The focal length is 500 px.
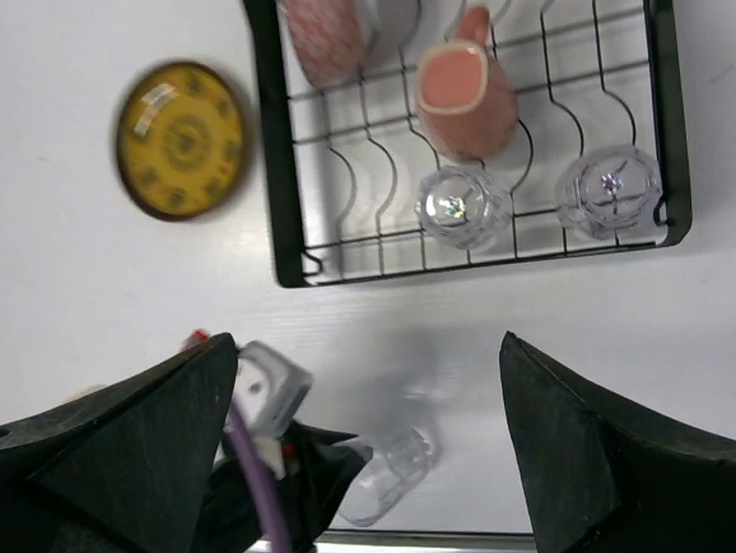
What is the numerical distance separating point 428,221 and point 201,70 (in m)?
0.286

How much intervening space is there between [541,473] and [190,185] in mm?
457

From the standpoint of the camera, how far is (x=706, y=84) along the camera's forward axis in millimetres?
343

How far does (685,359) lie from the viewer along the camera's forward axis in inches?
14.03

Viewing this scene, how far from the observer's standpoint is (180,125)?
1.609 ft

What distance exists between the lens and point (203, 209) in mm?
481

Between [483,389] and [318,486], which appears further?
[483,389]

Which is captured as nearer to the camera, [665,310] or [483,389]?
[665,310]

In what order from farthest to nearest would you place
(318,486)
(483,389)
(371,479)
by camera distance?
(371,479)
(483,389)
(318,486)

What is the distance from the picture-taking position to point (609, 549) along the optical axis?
75mm

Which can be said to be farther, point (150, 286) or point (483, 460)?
point (150, 286)

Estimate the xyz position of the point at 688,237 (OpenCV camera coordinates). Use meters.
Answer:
(0.231, -0.028, 0.352)

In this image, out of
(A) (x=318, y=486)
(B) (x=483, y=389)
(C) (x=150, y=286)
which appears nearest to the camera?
(A) (x=318, y=486)

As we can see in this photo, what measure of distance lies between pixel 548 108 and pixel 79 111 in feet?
1.550

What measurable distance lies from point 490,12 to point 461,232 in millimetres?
186

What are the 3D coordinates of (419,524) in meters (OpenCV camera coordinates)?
(0.045, 0.218, 0.433)

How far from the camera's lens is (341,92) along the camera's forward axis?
1.377ft

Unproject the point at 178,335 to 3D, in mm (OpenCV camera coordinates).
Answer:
(-190, 60, 507)

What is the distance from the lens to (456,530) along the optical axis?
422 mm

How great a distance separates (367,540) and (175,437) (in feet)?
1.305

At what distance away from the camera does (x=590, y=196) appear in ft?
0.963

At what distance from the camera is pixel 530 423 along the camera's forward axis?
116mm

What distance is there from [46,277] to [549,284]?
20.98 inches
